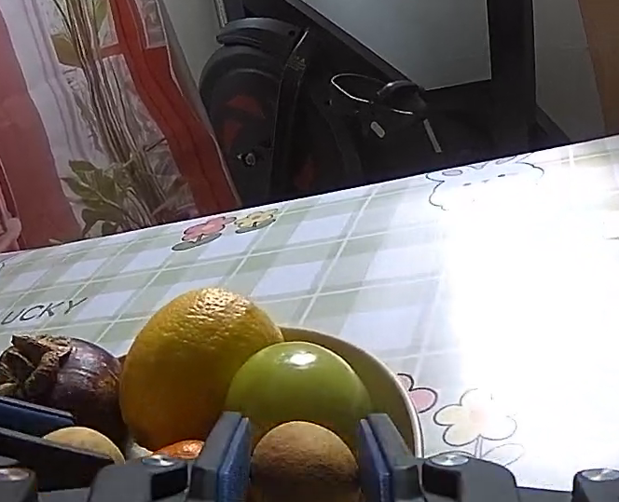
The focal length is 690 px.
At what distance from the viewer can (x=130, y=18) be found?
118.0cm

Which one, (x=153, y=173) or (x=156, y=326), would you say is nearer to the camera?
(x=156, y=326)

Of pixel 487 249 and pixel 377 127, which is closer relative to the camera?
pixel 487 249

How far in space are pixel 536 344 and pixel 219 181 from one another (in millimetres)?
1134

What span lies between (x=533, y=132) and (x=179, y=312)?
2.876ft

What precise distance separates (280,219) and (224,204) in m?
0.90

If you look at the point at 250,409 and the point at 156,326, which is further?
the point at 156,326

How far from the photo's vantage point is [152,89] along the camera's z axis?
123.3 centimetres

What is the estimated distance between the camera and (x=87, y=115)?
1074 millimetres

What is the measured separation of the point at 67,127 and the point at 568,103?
86.9 centimetres

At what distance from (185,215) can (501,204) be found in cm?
94.9

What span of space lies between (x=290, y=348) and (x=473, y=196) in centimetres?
21.7

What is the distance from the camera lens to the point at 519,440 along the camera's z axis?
208mm

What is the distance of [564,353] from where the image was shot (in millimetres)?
239

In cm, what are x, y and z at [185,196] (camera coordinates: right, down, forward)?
(-22.9, -10.0, 127.1)

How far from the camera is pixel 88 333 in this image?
15.54 inches

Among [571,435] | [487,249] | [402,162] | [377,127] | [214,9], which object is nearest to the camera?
[571,435]

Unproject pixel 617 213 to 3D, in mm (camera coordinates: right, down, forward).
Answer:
(150, -18, 317)

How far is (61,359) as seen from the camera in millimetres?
239

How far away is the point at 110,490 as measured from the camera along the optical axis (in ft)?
0.28

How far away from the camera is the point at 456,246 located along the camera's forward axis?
0.35 m

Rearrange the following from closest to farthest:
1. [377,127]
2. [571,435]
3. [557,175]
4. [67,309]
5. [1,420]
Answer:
[1,420] < [571,435] < [557,175] < [67,309] < [377,127]

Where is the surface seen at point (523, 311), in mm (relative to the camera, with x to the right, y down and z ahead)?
(86, 24, 272)
